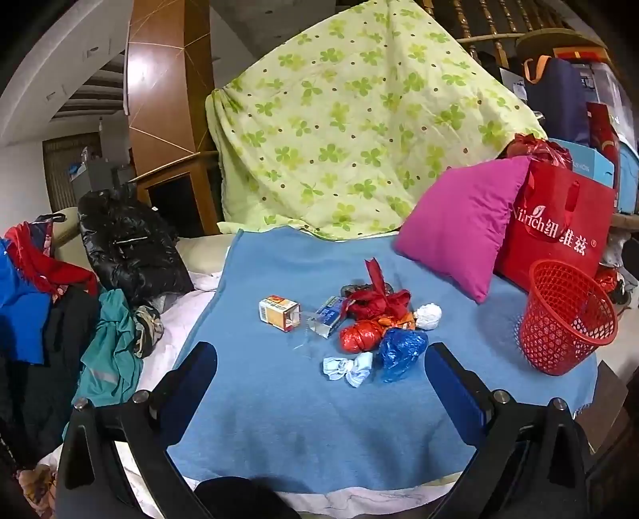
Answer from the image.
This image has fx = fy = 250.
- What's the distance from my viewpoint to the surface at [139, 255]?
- Depth: 63.5cm.
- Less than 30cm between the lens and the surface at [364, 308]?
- no
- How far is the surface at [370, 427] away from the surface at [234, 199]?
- Estimated: 114.2cm.
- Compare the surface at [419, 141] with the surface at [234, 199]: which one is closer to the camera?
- Should be the surface at [419, 141].
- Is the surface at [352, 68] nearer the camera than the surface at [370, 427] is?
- no
